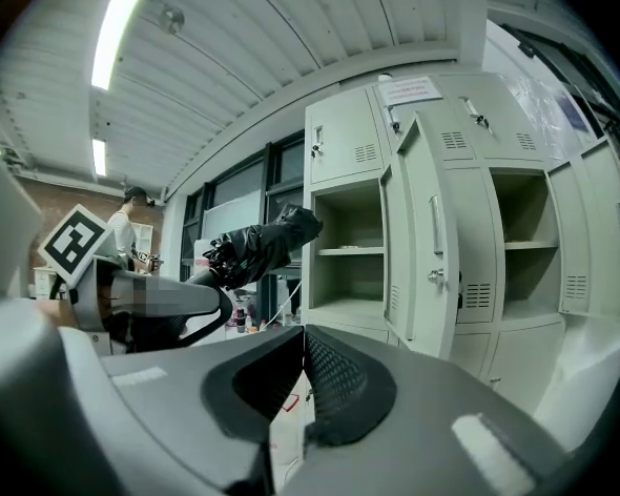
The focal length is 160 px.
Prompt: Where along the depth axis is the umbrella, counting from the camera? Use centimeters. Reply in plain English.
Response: Estimated at 20.8 centimeters.

